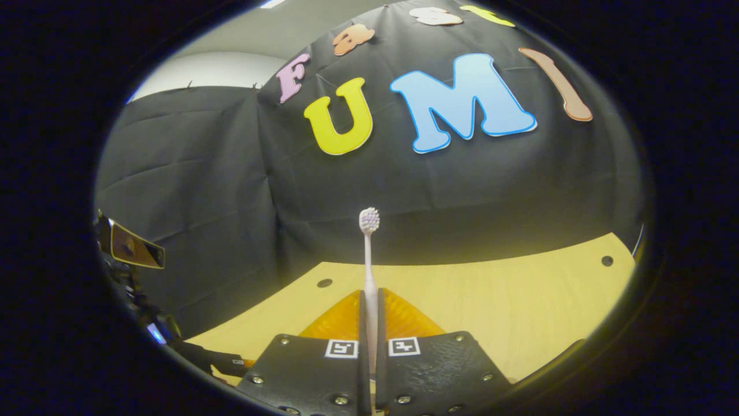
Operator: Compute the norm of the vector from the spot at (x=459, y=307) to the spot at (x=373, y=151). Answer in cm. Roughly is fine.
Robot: My estimate is 58 centimeters.
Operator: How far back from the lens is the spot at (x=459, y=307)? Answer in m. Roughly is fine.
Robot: Roughly 0.32 meters.
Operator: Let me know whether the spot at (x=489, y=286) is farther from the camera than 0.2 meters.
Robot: yep
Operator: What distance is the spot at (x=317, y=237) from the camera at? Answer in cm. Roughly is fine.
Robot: 80 centimeters from the camera.
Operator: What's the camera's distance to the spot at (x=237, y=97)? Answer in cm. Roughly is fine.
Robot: The depth is 67 centimeters.
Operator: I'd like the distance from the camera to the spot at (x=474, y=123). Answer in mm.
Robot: The spot at (x=474, y=123) sits about 377 millimeters away.
